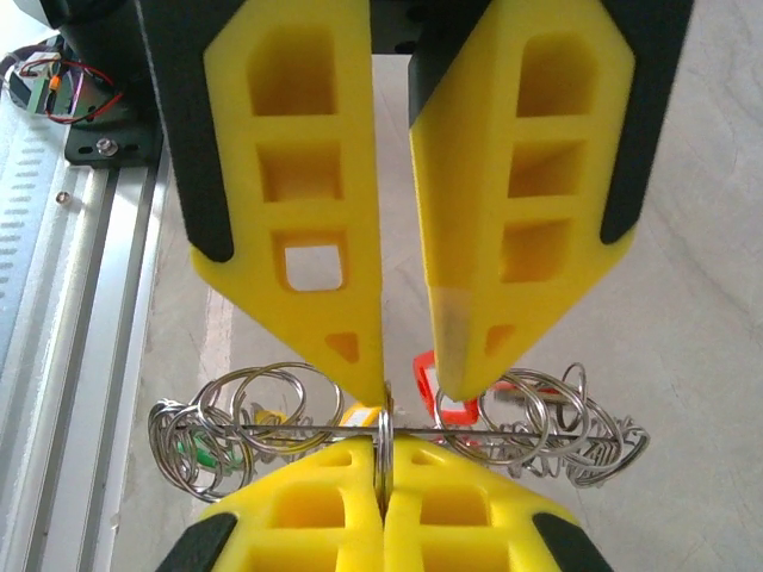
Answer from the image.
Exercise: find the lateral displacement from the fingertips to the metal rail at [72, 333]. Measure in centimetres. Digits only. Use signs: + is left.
20.2
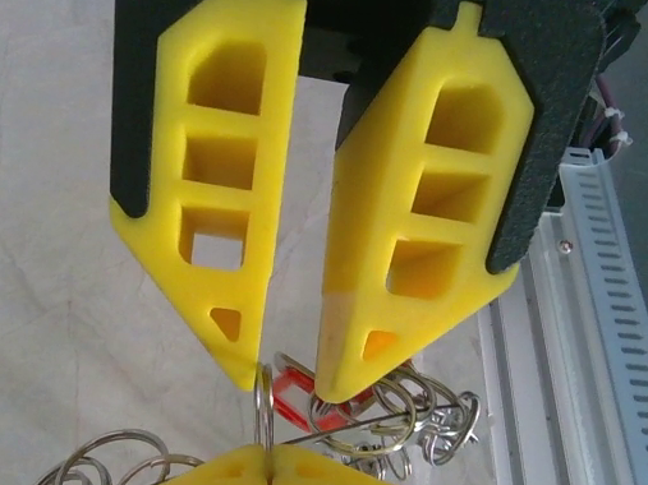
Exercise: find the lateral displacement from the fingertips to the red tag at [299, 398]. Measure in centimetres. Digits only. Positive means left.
-2.0
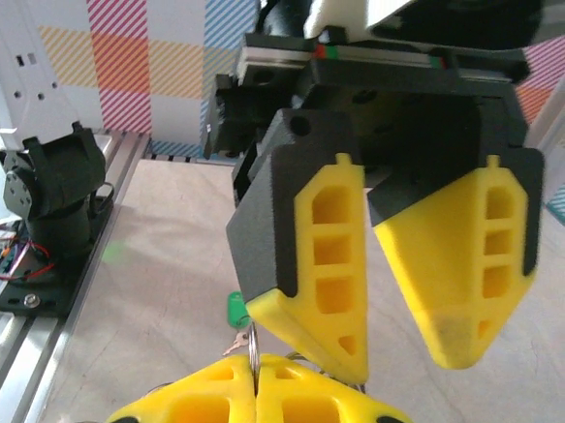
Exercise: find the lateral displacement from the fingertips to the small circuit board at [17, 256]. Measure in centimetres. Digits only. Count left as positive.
25.5
